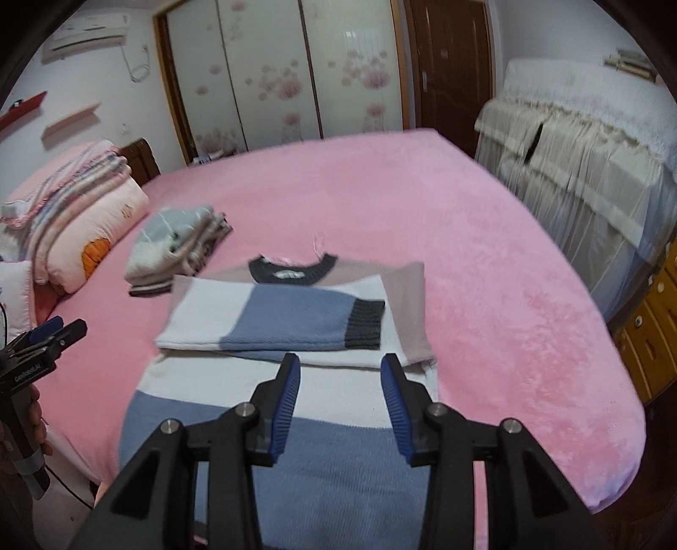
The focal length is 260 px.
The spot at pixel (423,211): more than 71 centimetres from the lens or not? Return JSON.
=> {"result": false}
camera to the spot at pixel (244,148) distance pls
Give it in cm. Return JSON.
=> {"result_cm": 201.0}
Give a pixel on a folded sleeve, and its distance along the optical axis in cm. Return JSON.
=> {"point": [305, 321], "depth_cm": 36.0}
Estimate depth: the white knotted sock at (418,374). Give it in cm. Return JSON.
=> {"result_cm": null}
